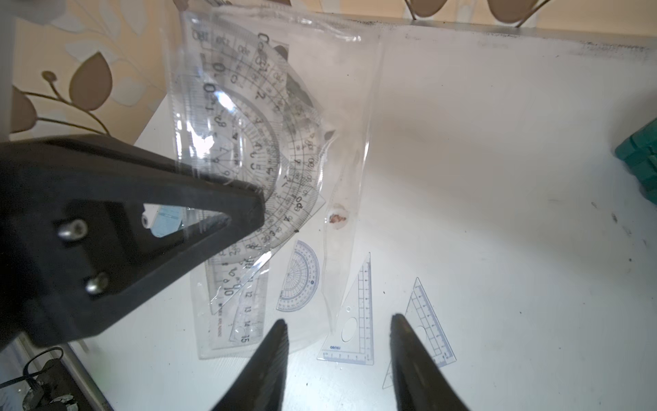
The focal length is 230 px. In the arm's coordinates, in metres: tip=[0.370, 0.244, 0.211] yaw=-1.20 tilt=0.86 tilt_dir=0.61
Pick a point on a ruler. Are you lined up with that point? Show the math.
Ruler: at (421, 314)
Going straight down, the gripper lands at: (379, 309)
Error right in the picture ≈ 0.047 m
Error up in the picture ≈ -0.004 m
Picture right, in the arm's axes = (cos(yaw), sin(yaw)) = (cos(-1.20), sin(-1.20)) = (0.362, -0.932)
Picture up, in the arm's axes = (-sin(yaw), cos(yaw)) = (0.932, 0.362)
Move = error right * picture right + error up * picture up = 0.047 * (0.362, -0.932) + (-0.004) * (0.932, 0.362) = (0.013, -0.045) m
Goal = tip + move = (0.370, 0.244) + (0.013, -0.045) = (0.383, 0.199) m
Length of the move = sqrt(0.013^2 + (-0.045)^2) = 0.047 m
Lined up (within 0.02 m)? 0.047 >= 0.02, so no
